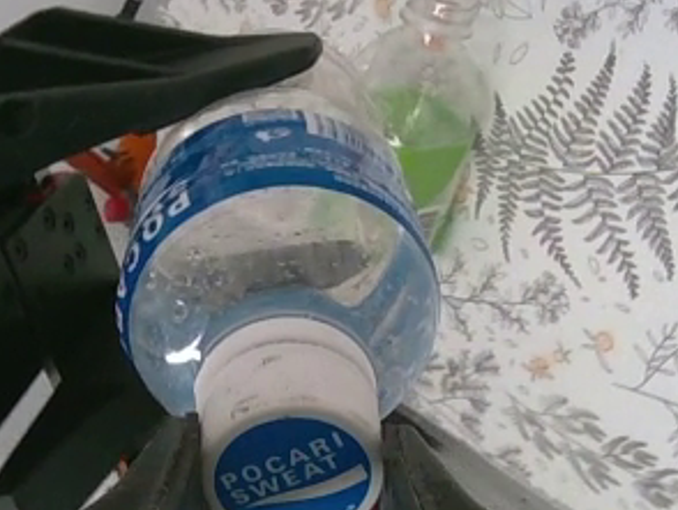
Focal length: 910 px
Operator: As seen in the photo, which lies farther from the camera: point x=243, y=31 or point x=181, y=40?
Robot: Point x=243, y=31.
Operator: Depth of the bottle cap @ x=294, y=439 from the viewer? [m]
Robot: Approx. 0.133 m.
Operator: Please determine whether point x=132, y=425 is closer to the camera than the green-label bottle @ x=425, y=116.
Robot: Yes.
